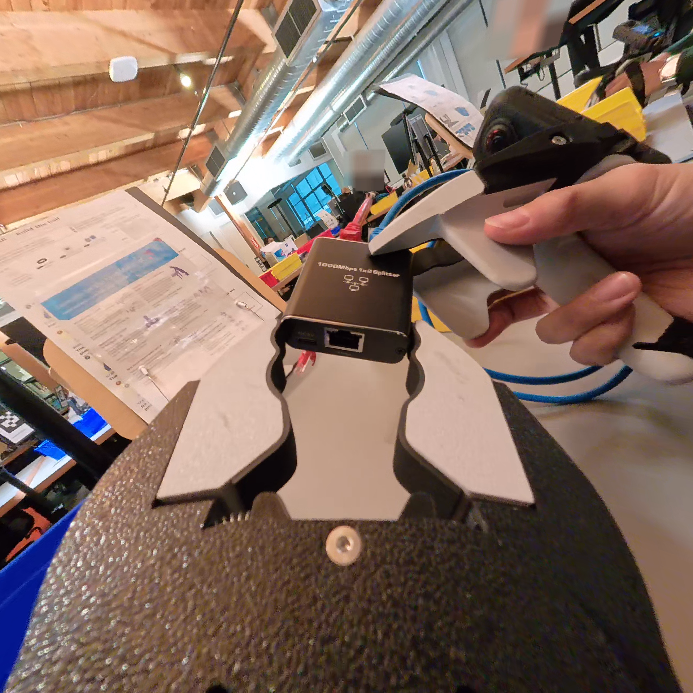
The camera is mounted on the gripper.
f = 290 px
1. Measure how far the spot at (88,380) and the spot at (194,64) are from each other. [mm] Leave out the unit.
5186
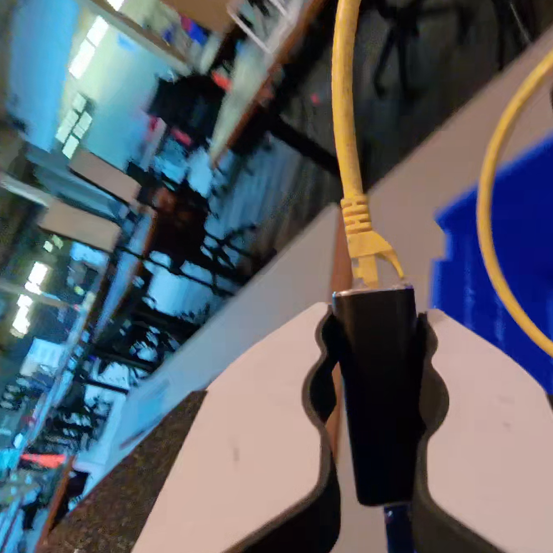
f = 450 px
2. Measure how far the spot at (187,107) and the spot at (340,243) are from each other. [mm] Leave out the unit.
4206
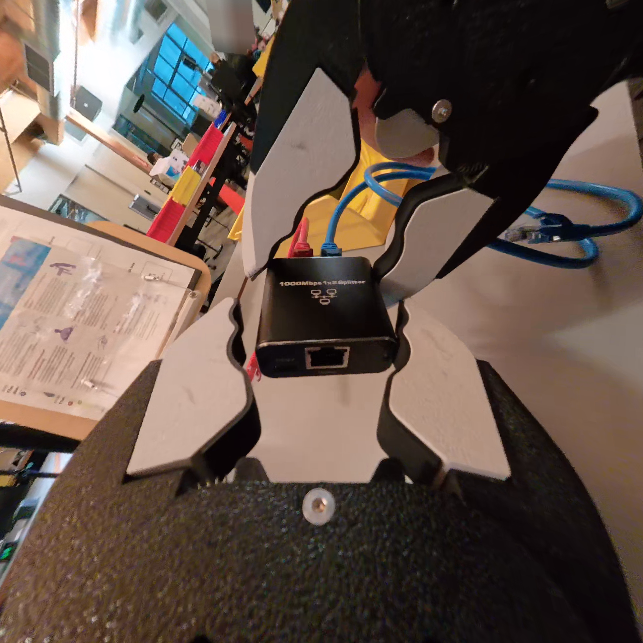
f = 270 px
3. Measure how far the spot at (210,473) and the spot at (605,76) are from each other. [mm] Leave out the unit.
148
